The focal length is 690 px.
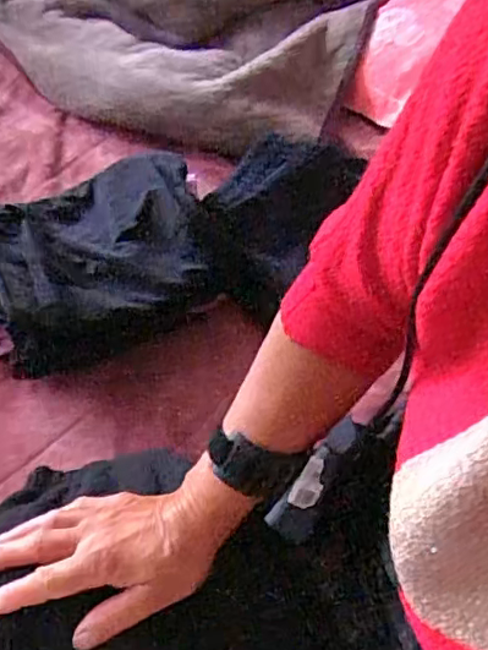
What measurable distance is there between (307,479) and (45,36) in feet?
2.85

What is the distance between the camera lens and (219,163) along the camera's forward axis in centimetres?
95.8

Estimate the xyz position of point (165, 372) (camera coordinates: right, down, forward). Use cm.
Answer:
(-8.5, 5.3, 73.4)

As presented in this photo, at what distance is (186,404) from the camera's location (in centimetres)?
73.3

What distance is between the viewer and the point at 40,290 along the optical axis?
2.335ft

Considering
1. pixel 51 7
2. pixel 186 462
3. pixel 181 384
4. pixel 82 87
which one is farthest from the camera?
pixel 51 7

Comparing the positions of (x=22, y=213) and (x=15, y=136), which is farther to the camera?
(x=15, y=136)

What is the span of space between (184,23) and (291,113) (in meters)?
0.23

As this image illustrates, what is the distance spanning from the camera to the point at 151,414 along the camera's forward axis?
727 millimetres

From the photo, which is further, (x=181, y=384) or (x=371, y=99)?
(x=371, y=99)

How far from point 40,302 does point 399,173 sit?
471 millimetres

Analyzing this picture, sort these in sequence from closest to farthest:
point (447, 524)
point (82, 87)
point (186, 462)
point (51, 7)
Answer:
point (447, 524) < point (186, 462) < point (82, 87) < point (51, 7)

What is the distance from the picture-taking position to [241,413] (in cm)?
46.8

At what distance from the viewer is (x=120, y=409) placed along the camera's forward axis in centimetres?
72.2

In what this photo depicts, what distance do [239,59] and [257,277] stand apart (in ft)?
1.41

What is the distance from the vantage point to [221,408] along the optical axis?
73.2 cm

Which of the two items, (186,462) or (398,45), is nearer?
(186,462)

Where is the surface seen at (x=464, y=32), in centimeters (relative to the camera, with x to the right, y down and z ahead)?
(8.3, -10.9, 27.4)

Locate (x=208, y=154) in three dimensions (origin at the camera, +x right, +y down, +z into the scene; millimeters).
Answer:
(-49, -227, 950)

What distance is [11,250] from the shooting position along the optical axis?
2.389 ft

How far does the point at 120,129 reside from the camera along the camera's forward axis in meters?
0.99

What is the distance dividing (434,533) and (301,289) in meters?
0.18

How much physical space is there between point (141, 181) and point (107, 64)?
0.29m
